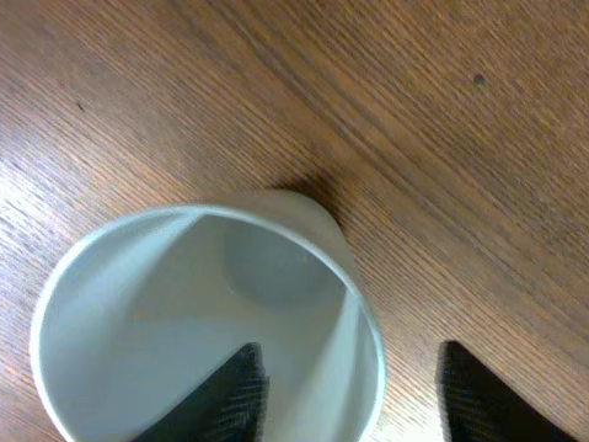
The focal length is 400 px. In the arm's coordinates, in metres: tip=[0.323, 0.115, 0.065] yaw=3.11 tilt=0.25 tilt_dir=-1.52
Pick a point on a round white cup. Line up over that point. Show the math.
Round white cup: at (194, 278)
Spot straight below the gripper: (351, 356)
Offset right in the image ≈ -0.062 m
Offset up in the image ≈ 0.000 m
Image right, in the arm's axes = (cos(yaw), sin(yaw)) = (cos(3.11), sin(3.11)) = (-1.000, 0.032)
Image up, in the arm's axes = (-sin(yaw), cos(yaw)) = (-0.032, -1.000)
Move = offset right × image right + offset up × image up = -0.062 × (-1.000, 0.032) + 0.000 × (-0.032, -1.000) = (0.062, -0.002) m
Goal = tip + move = (0.323, 0.115) + (0.062, -0.002) = (0.385, 0.113) m
Distance to move = √(0.062² + (-0.002)²) = 0.062 m
Lined up to begin with (within 0.02 m)? 0.062 ≥ 0.02, so no
